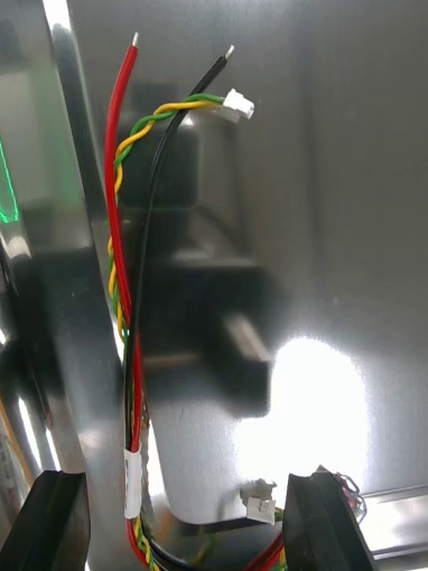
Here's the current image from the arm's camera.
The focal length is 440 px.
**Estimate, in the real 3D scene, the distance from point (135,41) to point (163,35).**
about 0.006 metres

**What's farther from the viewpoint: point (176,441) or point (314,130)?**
point (176,441)

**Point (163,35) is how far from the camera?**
about 0.093 metres

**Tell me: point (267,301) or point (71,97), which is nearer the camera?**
point (71,97)

